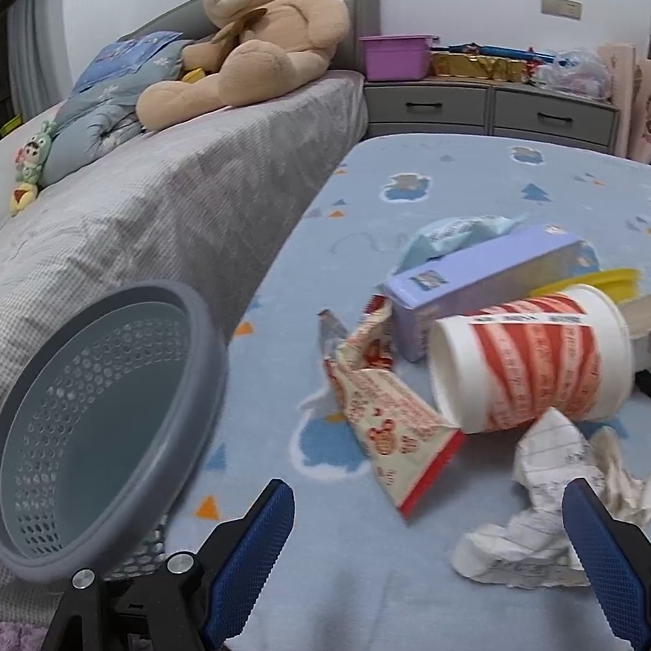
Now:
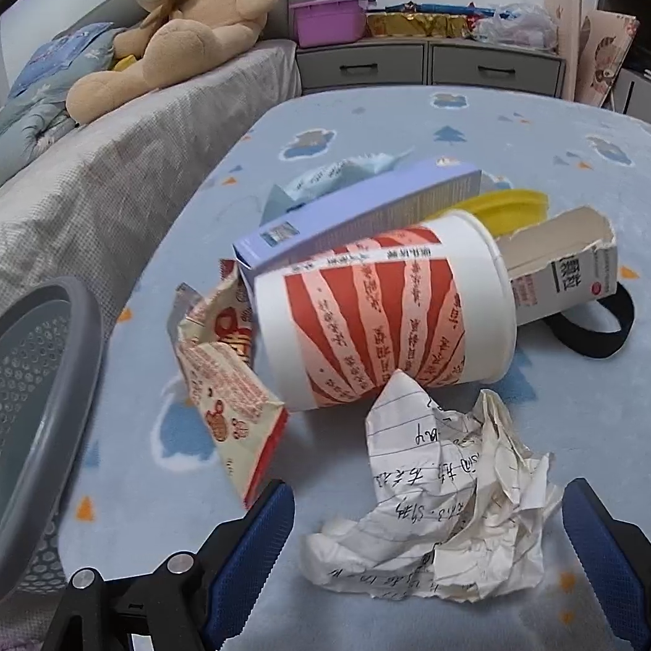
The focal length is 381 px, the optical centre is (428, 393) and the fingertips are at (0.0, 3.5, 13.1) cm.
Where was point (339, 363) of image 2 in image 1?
[513, 399]
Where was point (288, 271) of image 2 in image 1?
[470, 320]
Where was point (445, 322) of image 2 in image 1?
[588, 374]
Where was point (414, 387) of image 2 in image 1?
[565, 421]
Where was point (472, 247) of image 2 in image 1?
[605, 317]
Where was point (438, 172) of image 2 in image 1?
[548, 238]
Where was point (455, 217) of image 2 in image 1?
[585, 290]
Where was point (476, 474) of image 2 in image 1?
[604, 487]
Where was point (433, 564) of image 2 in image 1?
[568, 557]
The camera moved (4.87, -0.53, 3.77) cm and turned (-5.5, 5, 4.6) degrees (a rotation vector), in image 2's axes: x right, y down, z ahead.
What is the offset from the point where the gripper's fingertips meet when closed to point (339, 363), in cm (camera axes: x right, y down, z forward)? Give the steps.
Same point in image 1: (513, 399)
Lens distortion: small
With the camera's turn undone = (513, 399) rotated by (5.5, -5, -4.6) degrees = (478, 357)
Disparity in x = 478 - 339 = 139 px
Pixels from centre = 478 - 428 = 50 px
Depth = (focal length * move right - pixels from centre * move ahead) / disparity = (381 * 4.87 - 50 * 3.77) / 139 = (1855.47 - 188.5) / 139 = 1666.97 / 139 = 12.0 cm
Right of the camera = (x - centre x) * depth / focal length = (339 - 428) * 12.0 / 381 = -2.8 cm
Down from the camera = (y - centre y) * depth / focal length = (363 - 393) * 12.0 / 381 = -0.9 cm
From the fingertips = (right, down, depth) - fingertips = (-2.8, -0.9, 12.0) - (0.0, 3.5, 13.1) = (-2.8, -4.4, -1.1) cm
Would closing now pinch that exact spot? no
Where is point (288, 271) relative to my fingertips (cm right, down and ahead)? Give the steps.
Same point in image 1: (470, 320)
Lens distortion: too large to triangulate
Depth by eye ~ 11.7 cm
Right of the camera ~ -4.7 cm
Down from the camera ~ -4.1 cm
From the fingertips = (right, down, depth) - fingertips = (-4.7, -4.1, 11.7) - (0.0, 3.5, 13.1) = (-4.7, -7.6, -1.4) cm
Would closing now pinch that exact spot? no
